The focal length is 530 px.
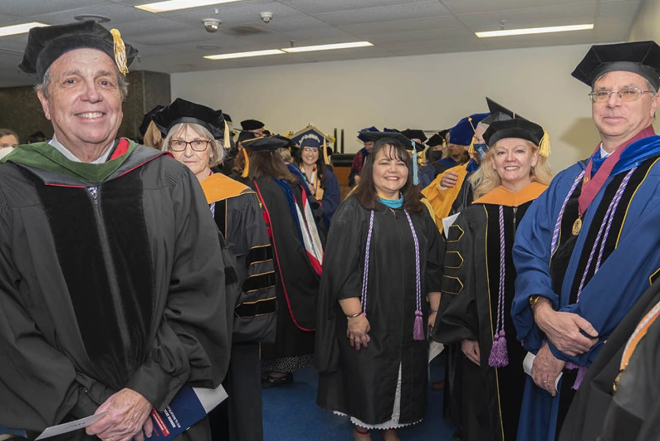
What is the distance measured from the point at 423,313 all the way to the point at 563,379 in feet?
3.20

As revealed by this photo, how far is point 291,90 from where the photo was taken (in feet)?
34.6

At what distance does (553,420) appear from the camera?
6.09 feet

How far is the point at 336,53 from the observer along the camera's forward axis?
30.0 ft

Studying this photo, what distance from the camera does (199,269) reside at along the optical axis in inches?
62.1

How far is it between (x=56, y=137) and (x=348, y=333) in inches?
65.8

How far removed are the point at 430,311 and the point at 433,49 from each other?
689 centimetres

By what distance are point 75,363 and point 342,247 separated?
4.91 ft

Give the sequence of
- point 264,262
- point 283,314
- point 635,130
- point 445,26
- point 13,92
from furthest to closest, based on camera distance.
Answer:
point 13,92
point 445,26
point 283,314
point 264,262
point 635,130

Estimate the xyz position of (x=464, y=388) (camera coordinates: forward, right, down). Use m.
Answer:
(2.56, 0.66, 0.82)

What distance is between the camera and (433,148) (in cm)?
747

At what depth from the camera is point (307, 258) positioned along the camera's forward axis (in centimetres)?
370

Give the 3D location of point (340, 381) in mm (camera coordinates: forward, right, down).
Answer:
(2796, 54, 853)

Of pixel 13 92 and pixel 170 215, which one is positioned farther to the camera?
pixel 13 92

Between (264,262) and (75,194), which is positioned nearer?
(75,194)

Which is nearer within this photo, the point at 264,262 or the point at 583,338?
the point at 583,338

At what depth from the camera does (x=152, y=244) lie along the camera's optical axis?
1.52 meters

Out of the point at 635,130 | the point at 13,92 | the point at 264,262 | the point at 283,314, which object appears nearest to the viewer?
the point at 635,130

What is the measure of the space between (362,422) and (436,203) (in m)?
2.07

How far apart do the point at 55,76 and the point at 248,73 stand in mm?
9795

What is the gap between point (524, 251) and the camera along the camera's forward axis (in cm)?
198

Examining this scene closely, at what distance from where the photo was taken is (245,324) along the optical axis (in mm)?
2122

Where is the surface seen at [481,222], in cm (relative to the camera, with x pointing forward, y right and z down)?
(248, 71, 1)
